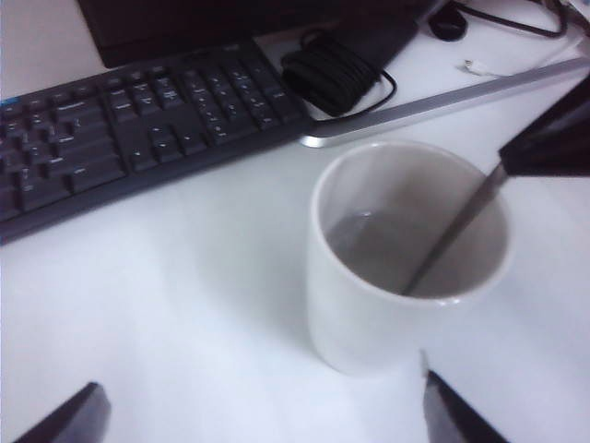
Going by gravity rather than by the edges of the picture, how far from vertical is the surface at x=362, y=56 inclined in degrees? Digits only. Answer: 68
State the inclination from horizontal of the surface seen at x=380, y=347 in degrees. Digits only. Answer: 89
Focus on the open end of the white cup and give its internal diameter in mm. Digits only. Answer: 78
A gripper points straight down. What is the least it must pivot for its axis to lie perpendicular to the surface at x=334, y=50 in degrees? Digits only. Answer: 12
